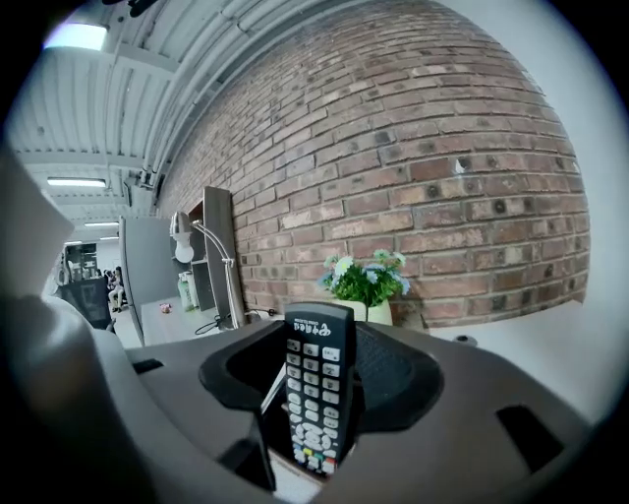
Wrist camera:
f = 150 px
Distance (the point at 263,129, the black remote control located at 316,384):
81.5 cm
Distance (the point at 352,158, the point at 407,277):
35.1 cm
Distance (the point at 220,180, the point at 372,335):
98.0 cm
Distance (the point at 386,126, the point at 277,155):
39.1 cm
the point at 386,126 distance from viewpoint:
31.8 cm
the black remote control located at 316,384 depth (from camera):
8.3 cm
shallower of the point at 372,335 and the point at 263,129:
the point at 372,335
